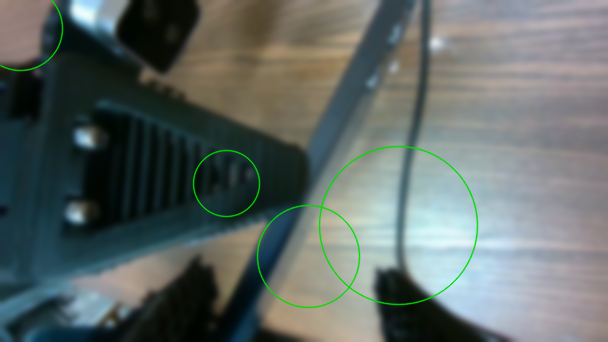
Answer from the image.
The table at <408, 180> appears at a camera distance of 25.9cm.
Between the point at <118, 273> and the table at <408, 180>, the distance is 55.3cm.
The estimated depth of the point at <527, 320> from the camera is 26.8cm.
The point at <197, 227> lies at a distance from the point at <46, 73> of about 5.4cm.
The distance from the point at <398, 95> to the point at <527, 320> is 22.9cm.
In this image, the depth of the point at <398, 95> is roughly 23.3cm.
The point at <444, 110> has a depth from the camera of 22.5cm.
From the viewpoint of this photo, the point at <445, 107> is 22.4cm away.
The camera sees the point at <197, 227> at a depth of 8.5cm.
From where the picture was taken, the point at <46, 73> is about 7.7cm away.
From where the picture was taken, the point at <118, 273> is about 56.2cm away.
